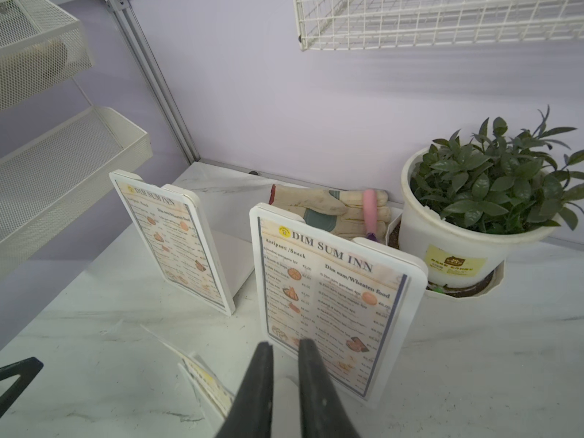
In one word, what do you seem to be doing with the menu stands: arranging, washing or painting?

Arranging

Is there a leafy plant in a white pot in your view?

Yes, on the right.

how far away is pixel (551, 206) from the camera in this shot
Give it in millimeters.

242 mm.

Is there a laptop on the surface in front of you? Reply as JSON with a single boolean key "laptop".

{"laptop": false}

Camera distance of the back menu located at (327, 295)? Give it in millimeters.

253 mm.

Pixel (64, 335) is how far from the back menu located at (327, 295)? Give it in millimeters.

488 mm.

